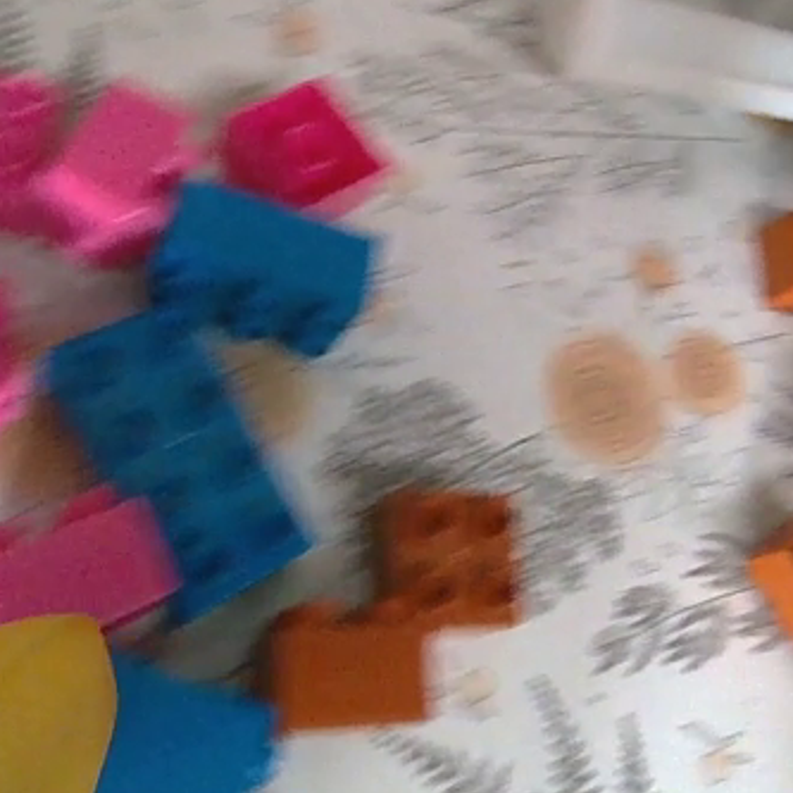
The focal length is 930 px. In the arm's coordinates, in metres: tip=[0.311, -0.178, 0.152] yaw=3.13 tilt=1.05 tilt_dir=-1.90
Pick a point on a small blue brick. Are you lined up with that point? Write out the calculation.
Small blue brick: at (191, 746)
Where the gripper would land, going straight down: (277, 739)
Error right in the image ≈ -0.015 m
Error up in the image ≈ -0.001 m
Image right, in the arm's axes = (cos(yaw), sin(yaw)) = (cos(3.13), sin(3.13)) = (-1.000, 0.012)
Image up, in the arm's axes = (-sin(yaw), cos(yaw)) = (-0.012, -1.000)
Move = error right × image right + error up × image up = -0.015 × (-1.000, 0.012) + (-0.001) × (-0.012, -1.000) = (0.015, 0.001) m
Goal = tip + move = (0.311, -0.178) + (0.015, 0.001) = (0.326, -0.177) m
Length of the move = √(0.015² + 0.001²) = 0.015 m
Lined up (within 0.02 m)? 0.015 < 0.02, so yes
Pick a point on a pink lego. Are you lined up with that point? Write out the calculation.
Pink lego: at (101, 563)
Where the gripper would land, going straight down: (277, 739)
Error right in the image ≈ -0.036 m
Error up in the image ≈ 0.029 m
Image right, in the arm's axes = (cos(yaw), sin(yaw)) = (cos(3.13), sin(3.13)) = (-1.000, 0.012)
Image up, in the arm's axes = (-sin(yaw), cos(yaw)) = (-0.012, -1.000)
Move = error right × image right + error up × image up = -0.036 × (-1.000, 0.012) + 0.029 × (-0.012, -1.000) = (0.036, -0.029) m
Goal = tip + move = (0.311, -0.178) + (0.036, -0.029) = (0.347, -0.207) m
Length of the move = √(0.036² + (-0.029)²) = 0.046 m
Lined up (within 0.02 m)? 0.046 ≥ 0.02, so no
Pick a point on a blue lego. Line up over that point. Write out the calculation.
Blue lego: at (244, 265)
Where the gripper would land, going straight down: (277, 739)
Error right in the image ≈ -0.021 m
Error up in the image ≈ 0.095 m
Image right, in the arm's axes = (cos(yaw), sin(yaw)) = (cos(3.13), sin(3.13)) = (-1.000, 0.012)
Image up, in the arm's axes = (-sin(yaw), cos(yaw)) = (-0.012, -1.000)
Move = error right × image right + error up × image up = -0.021 × (-1.000, 0.012) + 0.095 × (-0.012, -1.000) = (0.020, -0.095) m
Goal = tip + move = (0.311, -0.178) + (0.020, -0.095) = (0.331, -0.273) m
Length of the move = √(0.020² + (-0.095)²) = 0.097 m
Lined up before the move (within 0.02 m)? 0.097 ≥ 0.02, so no
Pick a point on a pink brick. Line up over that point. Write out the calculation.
Pink brick: at (291, 146)
Where the gripper would land, going straight down: (277, 739)
Error right in the image ≈ -0.013 m
Error up in the image ≈ 0.138 m
Image right, in the arm's axes = (cos(yaw), sin(yaw)) = (cos(3.13), sin(3.13)) = (-1.000, 0.012)
Image up, in the arm's axes = (-sin(yaw), cos(yaw)) = (-0.012, -1.000)
Move = error right × image right + error up × image up = -0.013 × (-1.000, 0.012) + 0.138 × (-0.012, -1.000) = (0.011, -0.138) m
Goal = tip + move = (0.311, -0.178) + (0.011, -0.138) = (0.322, -0.316) m
Length of the move = √(0.011² + (-0.138)²) = 0.138 m
Lined up before the move (within 0.02 m)? 0.138 ≥ 0.02, so no
